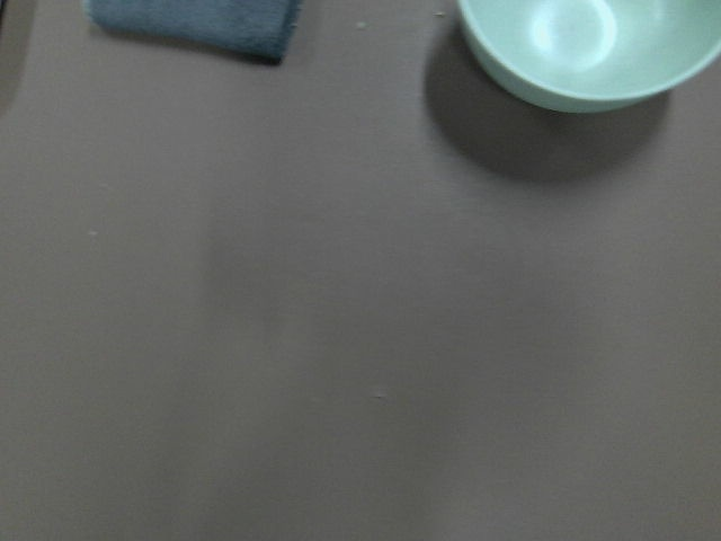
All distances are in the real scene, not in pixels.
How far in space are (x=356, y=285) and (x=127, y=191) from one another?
0.14m

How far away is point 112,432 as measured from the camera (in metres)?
0.28

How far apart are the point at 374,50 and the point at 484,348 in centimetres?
17.9

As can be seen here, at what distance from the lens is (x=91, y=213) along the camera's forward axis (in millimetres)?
297

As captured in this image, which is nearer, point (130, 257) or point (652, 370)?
point (652, 370)

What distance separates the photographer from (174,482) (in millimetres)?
278

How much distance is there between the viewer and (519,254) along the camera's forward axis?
281 mm

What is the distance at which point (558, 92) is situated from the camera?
0.23m

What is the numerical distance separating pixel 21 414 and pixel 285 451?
148 mm

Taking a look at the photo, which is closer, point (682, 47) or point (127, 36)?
point (682, 47)

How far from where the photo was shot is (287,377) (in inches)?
11.07

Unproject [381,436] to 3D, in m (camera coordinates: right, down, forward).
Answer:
(0.010, 0.089, 0.275)

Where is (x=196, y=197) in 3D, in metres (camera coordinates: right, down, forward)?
(-0.094, -0.040, 0.295)

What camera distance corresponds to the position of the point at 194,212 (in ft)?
0.96

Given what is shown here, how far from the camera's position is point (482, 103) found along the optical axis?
291mm

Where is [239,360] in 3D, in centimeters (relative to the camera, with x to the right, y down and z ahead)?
(-6.7, 5.0, 28.4)

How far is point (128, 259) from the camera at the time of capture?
0.29 m

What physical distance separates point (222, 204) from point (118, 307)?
0.08 meters

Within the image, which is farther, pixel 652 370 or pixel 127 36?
pixel 127 36

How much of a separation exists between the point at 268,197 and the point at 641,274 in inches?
8.10

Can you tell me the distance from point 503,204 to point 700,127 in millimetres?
115
